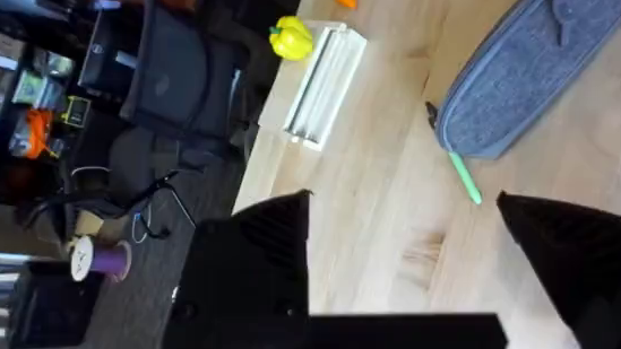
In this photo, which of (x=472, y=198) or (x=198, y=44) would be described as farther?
(x=198, y=44)

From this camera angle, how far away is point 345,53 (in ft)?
2.050

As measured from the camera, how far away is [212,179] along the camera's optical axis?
224.2cm

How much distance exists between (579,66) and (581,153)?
0.294ft

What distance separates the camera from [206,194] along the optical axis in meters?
2.250

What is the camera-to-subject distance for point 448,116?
0.413 m

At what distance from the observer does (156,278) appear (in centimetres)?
266.5

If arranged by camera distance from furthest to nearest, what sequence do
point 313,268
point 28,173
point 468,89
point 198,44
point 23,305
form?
point 28,173 > point 23,305 > point 198,44 > point 313,268 > point 468,89

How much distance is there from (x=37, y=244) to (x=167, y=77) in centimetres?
326.3

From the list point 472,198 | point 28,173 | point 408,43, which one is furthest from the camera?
point 28,173

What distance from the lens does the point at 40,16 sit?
356.2cm

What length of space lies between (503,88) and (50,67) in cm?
432.7

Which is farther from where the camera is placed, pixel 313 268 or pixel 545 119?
pixel 313 268

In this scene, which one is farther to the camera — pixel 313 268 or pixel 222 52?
pixel 222 52

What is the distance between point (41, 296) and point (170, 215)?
4.853 feet

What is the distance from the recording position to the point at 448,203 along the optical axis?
484mm

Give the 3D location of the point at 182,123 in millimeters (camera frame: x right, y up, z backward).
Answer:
(-460, 183, -1480)

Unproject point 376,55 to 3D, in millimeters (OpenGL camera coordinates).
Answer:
(95, 171, -593)

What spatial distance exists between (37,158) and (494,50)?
15.439ft

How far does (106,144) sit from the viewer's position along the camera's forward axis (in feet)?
11.006

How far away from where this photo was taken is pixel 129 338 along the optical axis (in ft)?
9.084

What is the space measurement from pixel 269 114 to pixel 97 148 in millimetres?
3158

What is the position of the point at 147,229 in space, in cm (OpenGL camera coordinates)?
(-111.3, -37.9, -281.6)
